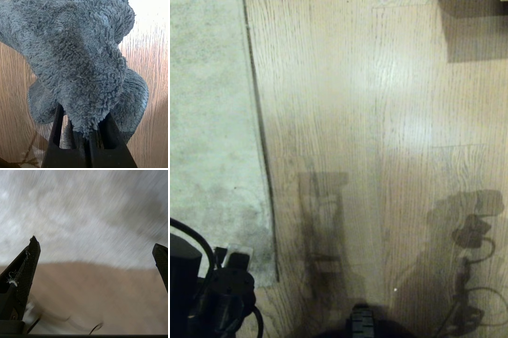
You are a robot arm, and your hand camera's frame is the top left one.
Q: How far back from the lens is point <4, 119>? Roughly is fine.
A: 48 cm
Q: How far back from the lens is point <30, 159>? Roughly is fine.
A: 53 cm
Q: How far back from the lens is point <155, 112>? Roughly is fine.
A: 49 cm
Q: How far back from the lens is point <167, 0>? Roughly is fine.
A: 41 cm
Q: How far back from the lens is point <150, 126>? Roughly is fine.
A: 51 cm
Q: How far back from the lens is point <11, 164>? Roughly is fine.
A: 53 cm
